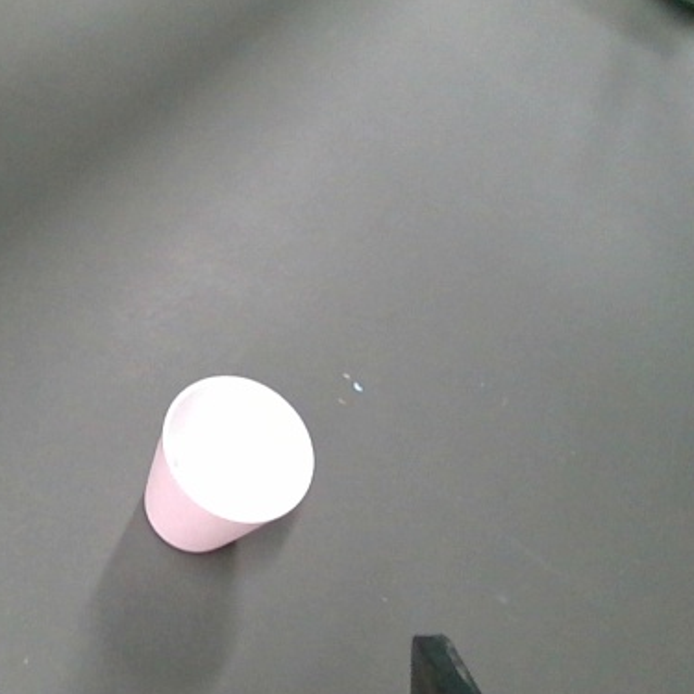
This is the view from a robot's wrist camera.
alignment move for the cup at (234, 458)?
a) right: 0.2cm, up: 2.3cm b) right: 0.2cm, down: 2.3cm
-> a
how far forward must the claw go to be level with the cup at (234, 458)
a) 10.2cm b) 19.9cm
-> b
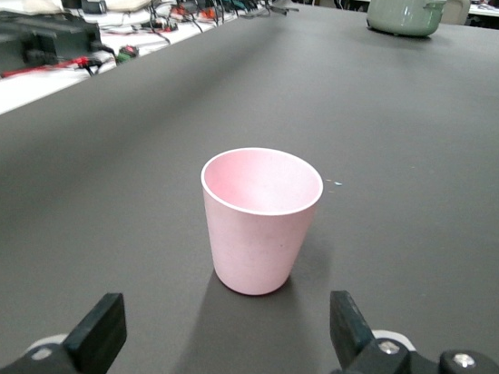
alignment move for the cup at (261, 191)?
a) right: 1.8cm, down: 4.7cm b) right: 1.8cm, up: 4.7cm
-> b
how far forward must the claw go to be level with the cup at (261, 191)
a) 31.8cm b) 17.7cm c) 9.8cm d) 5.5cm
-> c
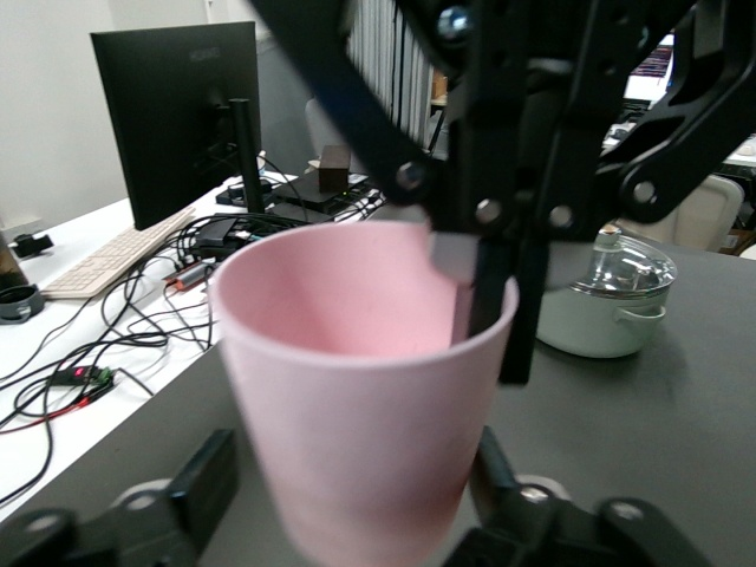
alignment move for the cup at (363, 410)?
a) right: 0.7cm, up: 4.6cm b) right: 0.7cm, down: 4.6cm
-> a
